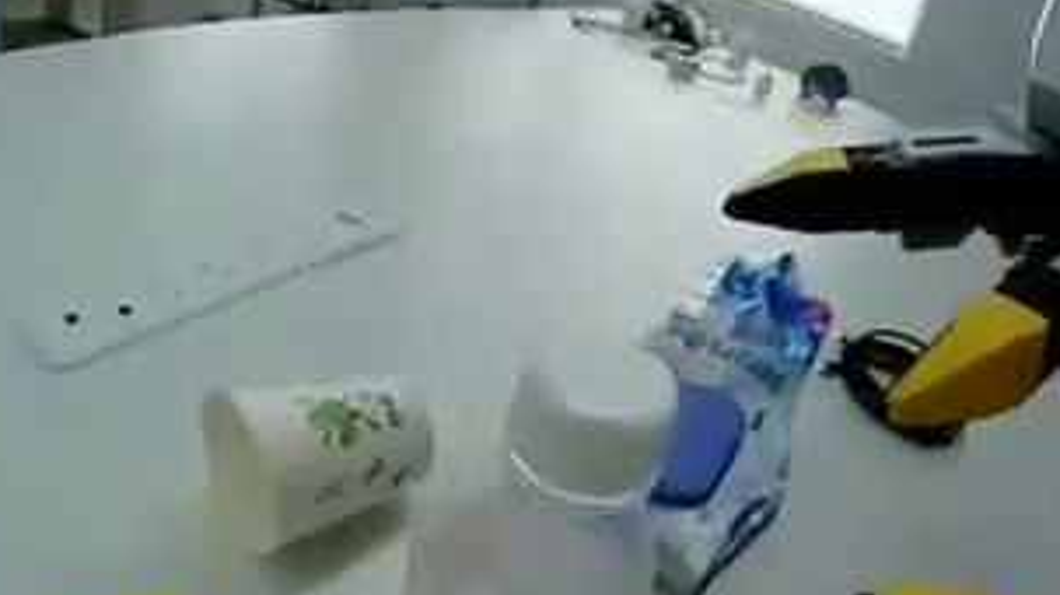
Which is the far one, the paper cup near x=306, y=456 or the white cap near x=592, y=411?
Answer:
the paper cup
What's the camera's distance to the white power strip near x=71, y=327?
Answer:
14.1 inches
Find the true width of the white cap near x=592, y=411.
Answer:
1.2 inches
For the log: distance between the white power strip near x=71, y=327 and the white cap near x=592, y=411?
Answer:
13.9 inches
